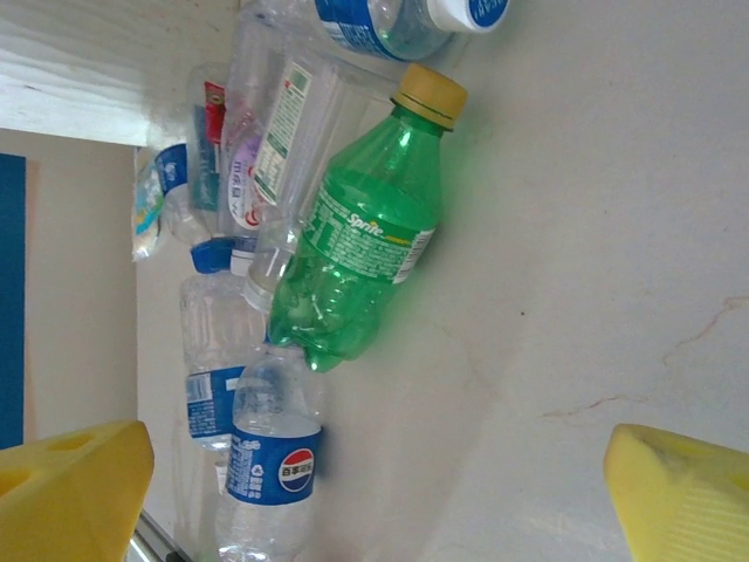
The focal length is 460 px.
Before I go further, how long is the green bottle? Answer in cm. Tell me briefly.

15.5 cm or so.

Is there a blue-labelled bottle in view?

Yes.

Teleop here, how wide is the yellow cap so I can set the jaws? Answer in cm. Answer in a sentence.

I'd estimate 1.9 cm.

